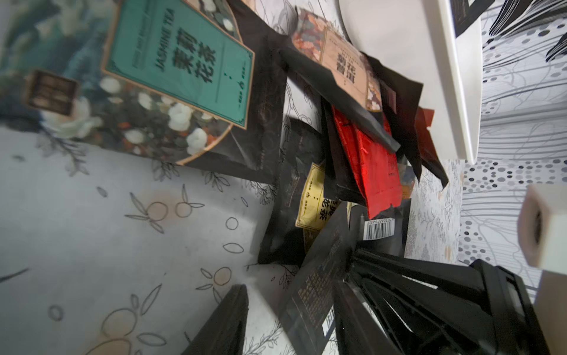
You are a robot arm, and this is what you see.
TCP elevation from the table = 0.018 m.
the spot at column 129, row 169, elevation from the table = 0.000 m.
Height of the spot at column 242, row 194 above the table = 0.000 m.
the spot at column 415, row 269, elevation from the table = 0.047 m.
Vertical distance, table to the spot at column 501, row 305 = 0.088 m.
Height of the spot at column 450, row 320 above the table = 0.069 m.
